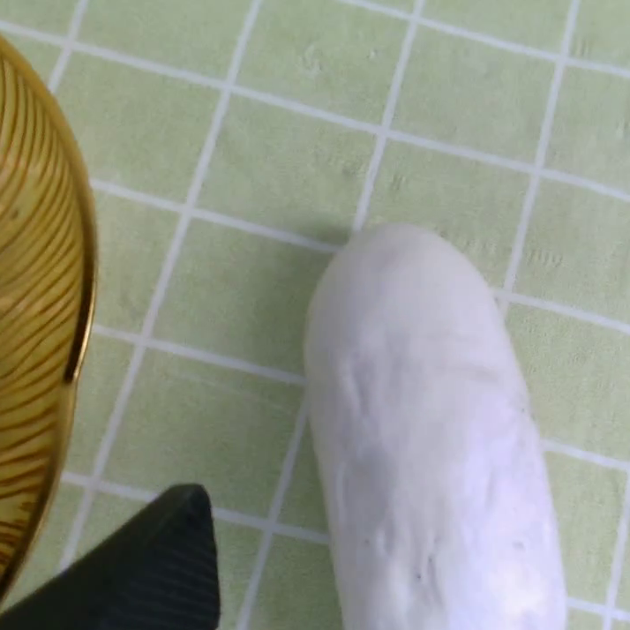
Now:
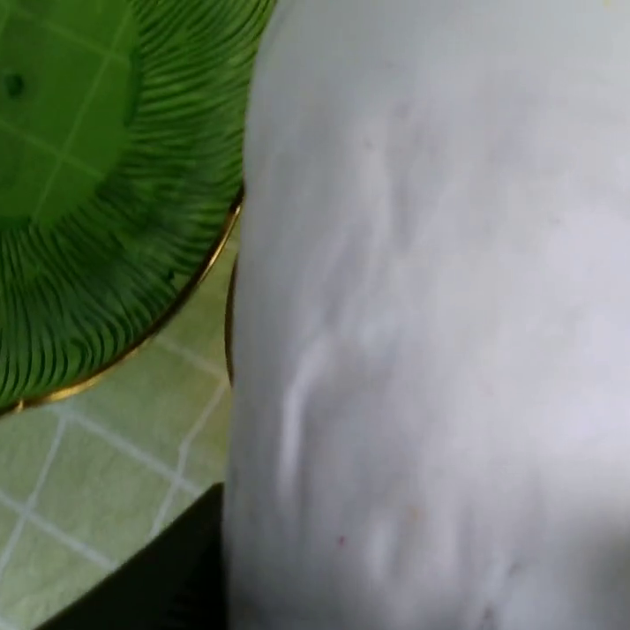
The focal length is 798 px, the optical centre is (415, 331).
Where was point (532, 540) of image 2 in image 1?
moved
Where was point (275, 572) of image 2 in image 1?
moved
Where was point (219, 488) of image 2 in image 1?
on the gripper
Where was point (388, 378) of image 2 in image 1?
moved
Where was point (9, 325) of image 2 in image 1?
out of view
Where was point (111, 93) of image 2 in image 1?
out of view
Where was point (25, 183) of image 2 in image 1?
out of view
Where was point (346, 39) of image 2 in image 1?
moved
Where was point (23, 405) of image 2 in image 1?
out of view
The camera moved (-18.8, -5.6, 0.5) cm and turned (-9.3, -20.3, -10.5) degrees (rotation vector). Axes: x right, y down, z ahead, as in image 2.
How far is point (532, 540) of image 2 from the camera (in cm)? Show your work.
Same point in image 1: it moved, so can't triangulate
Depth by eye ≈ 7.0 cm
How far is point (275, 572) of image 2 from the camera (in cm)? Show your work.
Same point in image 1: it moved, so can't triangulate
Depth by eye ≈ 7.6 cm
